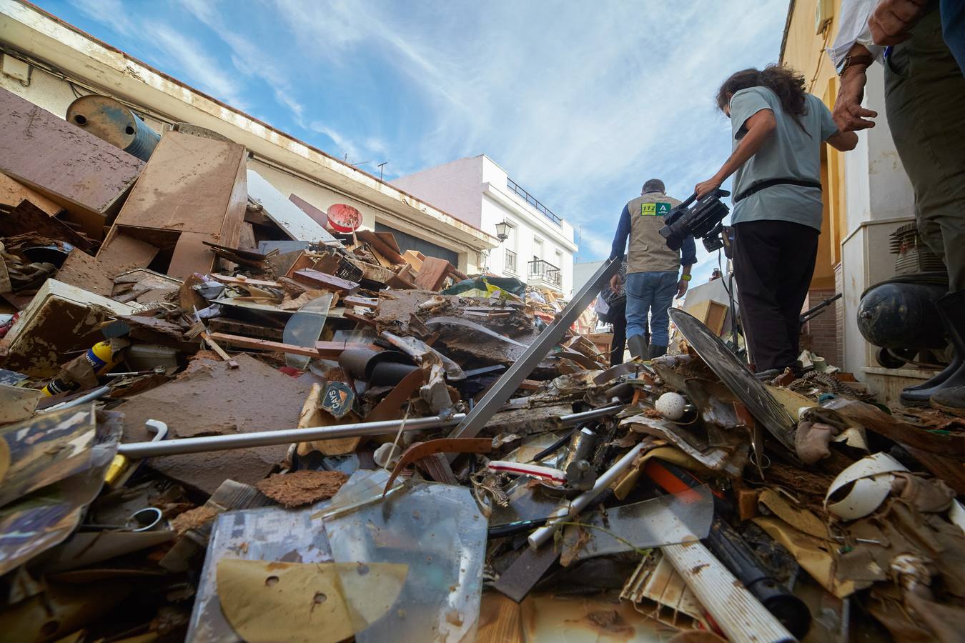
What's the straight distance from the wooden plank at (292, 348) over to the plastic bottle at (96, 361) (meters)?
0.66 meters
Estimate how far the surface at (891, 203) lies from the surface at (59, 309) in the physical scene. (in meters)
3.56 meters
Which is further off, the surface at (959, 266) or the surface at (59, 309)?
The surface at (59, 309)
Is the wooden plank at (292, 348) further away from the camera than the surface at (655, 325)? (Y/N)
N
